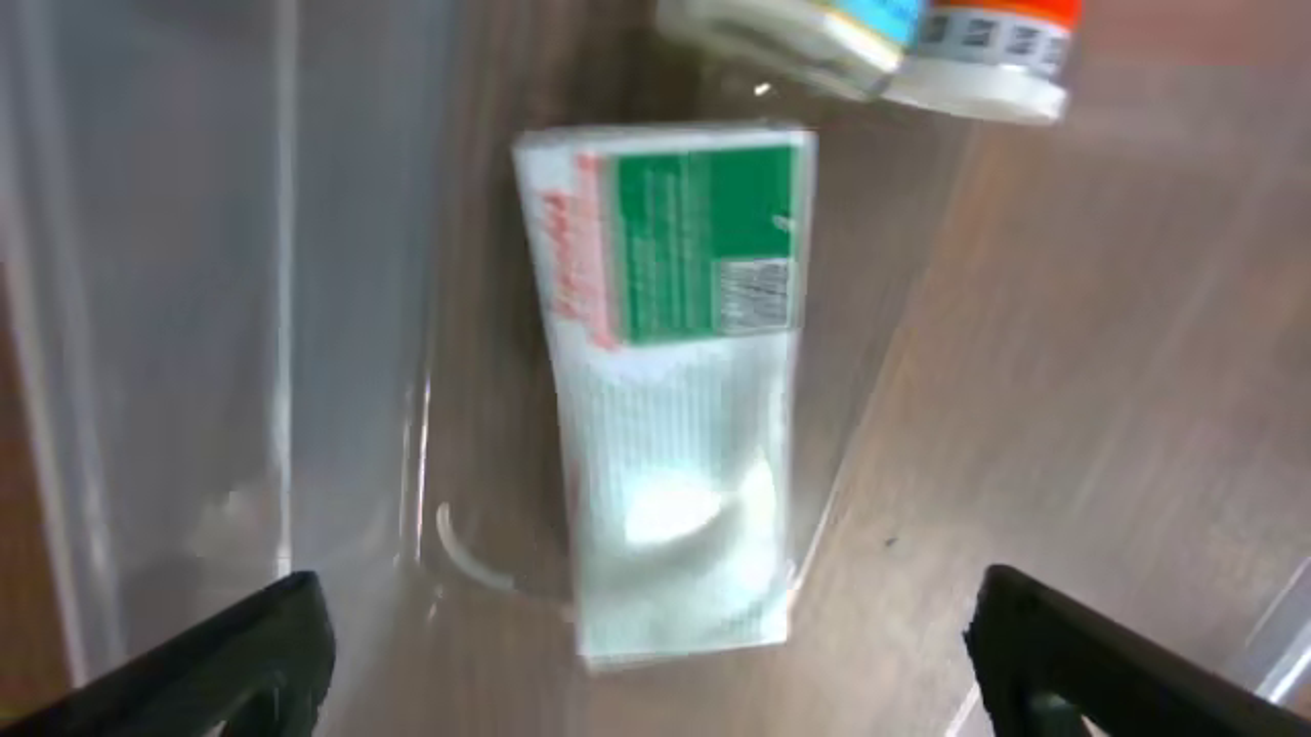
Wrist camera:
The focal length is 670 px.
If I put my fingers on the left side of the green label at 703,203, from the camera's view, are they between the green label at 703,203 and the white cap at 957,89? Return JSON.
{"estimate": "no"}

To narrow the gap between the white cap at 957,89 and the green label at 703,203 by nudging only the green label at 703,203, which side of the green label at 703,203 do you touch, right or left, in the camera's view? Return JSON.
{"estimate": "left"}

